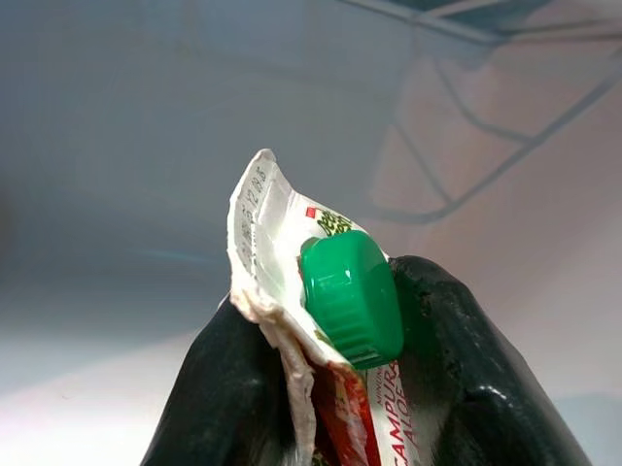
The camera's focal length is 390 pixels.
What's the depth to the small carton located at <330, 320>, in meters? About 0.072 meters
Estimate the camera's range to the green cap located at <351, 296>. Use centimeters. About 7.2 centimeters
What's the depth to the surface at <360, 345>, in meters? About 0.071 meters
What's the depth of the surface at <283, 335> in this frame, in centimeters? About 6.3 centimeters
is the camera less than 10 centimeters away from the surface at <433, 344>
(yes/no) Yes
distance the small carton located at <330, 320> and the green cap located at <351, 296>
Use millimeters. About 6 millimeters
